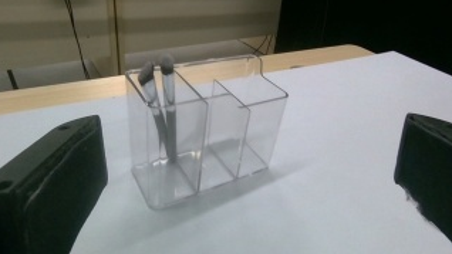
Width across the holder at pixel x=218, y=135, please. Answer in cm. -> 13.1 cm, roughly.
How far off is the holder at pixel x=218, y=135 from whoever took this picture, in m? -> Approximately 0.245 m.
